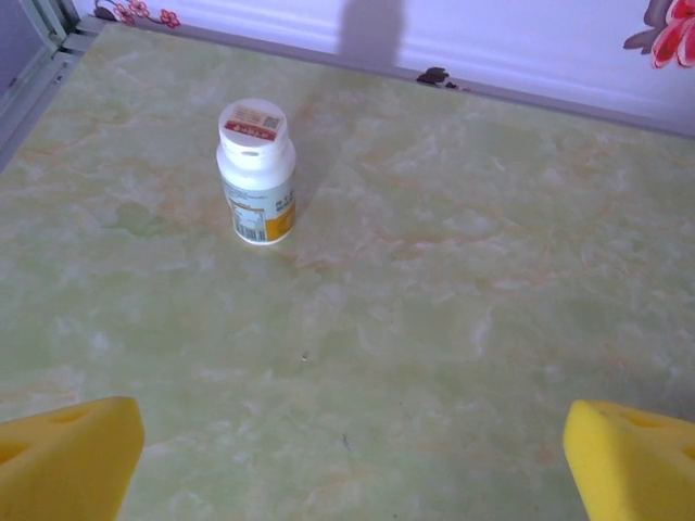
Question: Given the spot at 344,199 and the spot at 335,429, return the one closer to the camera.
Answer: I'd say the spot at 335,429.

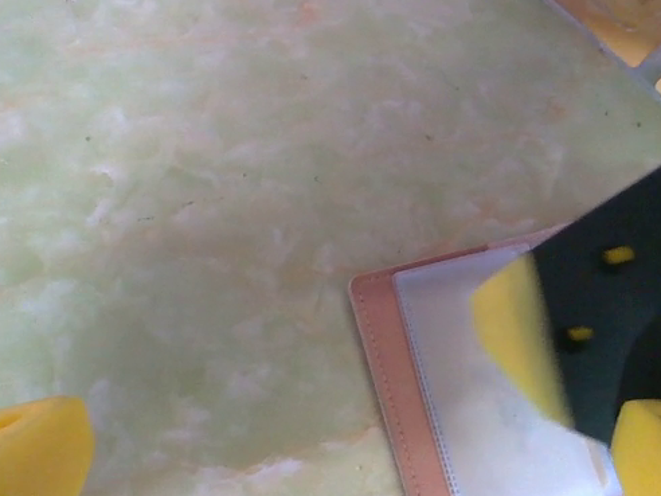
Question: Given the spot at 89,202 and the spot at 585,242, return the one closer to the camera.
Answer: I'd say the spot at 585,242.

